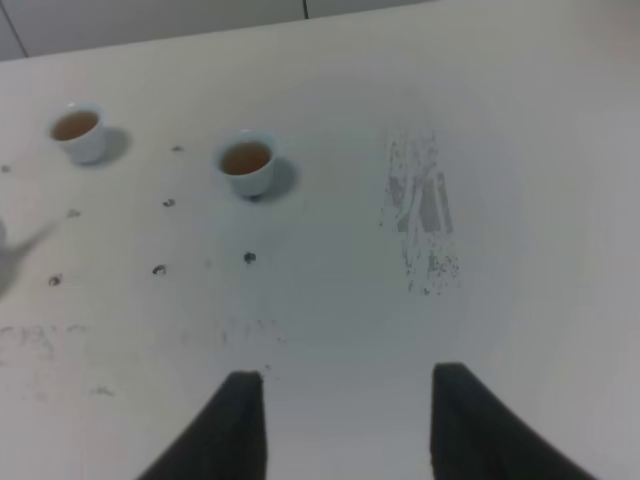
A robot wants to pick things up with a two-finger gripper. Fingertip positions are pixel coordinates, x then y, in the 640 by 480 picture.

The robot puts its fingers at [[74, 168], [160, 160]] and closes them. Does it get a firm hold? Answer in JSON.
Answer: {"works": false, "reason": "finger_hits_object"}

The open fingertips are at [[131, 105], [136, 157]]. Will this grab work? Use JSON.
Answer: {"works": false, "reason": "misses"}

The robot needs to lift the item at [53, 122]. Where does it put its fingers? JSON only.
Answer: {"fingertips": [[47, 160], [123, 127]]}

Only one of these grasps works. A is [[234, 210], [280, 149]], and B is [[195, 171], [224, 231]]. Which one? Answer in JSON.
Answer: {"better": "A", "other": "slips"}

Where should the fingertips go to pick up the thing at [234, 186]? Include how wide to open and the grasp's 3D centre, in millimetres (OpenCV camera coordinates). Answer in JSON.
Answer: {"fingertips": [[208, 189], [295, 164]], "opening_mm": 78, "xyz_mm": [-61, -56, 527]}

